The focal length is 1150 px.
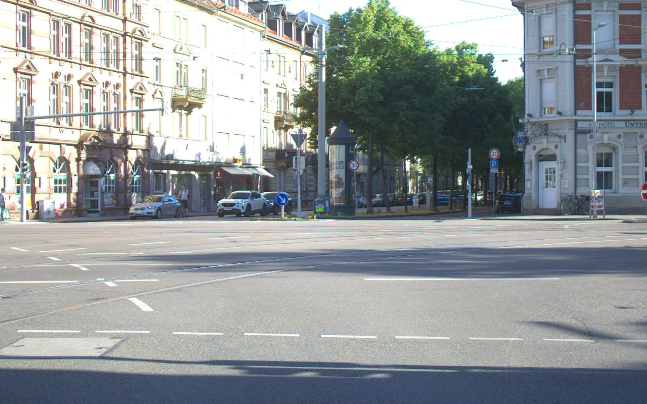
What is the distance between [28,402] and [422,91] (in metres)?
62.5

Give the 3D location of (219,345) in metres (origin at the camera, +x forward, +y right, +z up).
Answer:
(10.23, -0.90, -1.30)

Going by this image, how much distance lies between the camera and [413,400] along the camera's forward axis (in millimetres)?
7936

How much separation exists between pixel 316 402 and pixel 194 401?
82 cm

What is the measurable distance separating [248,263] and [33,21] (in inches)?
1796

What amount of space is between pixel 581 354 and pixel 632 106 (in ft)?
162

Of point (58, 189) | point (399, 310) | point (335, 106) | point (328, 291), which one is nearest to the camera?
point (399, 310)

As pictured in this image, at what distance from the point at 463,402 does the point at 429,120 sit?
62.0 metres

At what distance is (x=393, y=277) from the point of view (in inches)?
684

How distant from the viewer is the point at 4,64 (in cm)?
5893

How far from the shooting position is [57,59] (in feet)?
210

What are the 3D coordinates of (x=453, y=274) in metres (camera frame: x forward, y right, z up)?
(17.97, 2.05, -1.19)

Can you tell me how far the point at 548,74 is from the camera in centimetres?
5910

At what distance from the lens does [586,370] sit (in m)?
9.38

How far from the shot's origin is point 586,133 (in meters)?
57.5

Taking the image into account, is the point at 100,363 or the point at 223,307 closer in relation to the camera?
the point at 100,363

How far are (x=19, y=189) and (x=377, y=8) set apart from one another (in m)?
23.4

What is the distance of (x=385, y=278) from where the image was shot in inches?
678

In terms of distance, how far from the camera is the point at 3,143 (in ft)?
193

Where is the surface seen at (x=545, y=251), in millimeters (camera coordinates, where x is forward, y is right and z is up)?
(23404, 4543, -1073)

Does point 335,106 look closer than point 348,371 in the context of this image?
No

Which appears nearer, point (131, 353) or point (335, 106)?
point (131, 353)

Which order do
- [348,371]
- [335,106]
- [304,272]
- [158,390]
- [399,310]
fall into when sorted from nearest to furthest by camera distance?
1. [158,390]
2. [348,371]
3. [399,310]
4. [304,272]
5. [335,106]
